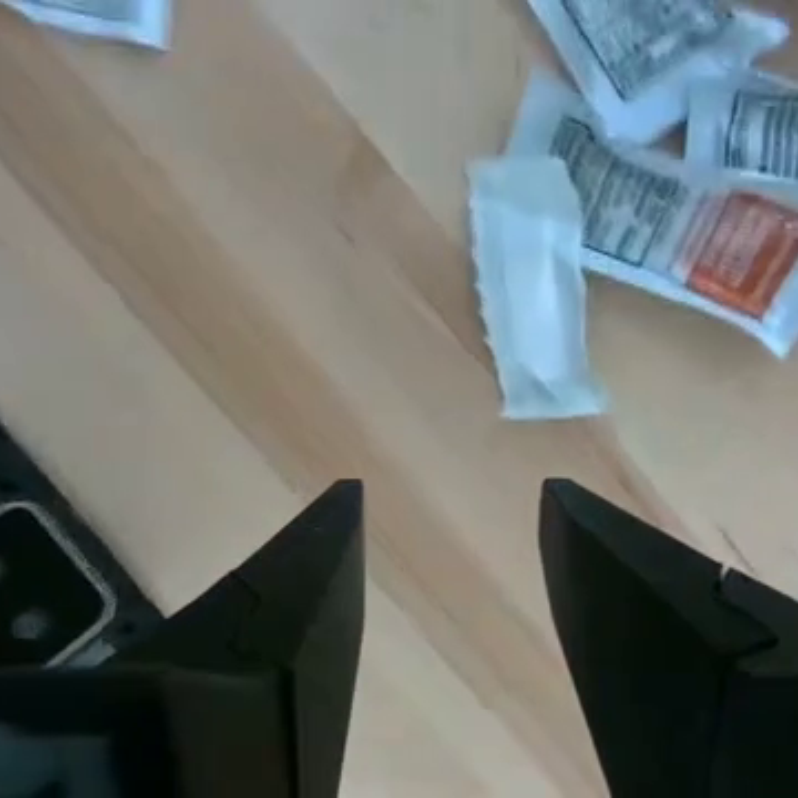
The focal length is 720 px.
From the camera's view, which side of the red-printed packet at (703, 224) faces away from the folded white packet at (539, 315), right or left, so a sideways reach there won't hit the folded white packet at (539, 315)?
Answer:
right
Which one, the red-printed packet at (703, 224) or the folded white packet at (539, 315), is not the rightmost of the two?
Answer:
the folded white packet
